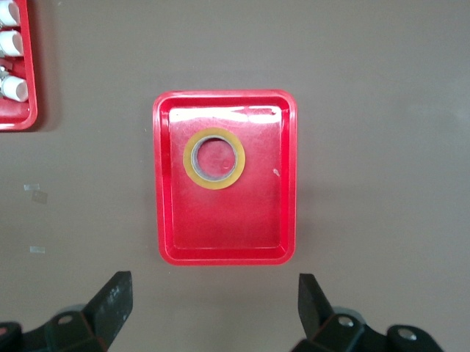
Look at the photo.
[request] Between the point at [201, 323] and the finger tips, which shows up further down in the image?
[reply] the point at [201, 323]
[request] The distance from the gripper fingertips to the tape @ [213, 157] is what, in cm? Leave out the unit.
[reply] 40.8
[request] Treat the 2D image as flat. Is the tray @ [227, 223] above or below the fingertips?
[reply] above
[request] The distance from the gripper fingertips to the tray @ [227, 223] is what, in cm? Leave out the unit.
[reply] 41.1
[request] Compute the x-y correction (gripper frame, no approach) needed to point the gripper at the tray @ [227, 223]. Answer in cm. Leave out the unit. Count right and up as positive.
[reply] -0.5, -8.0
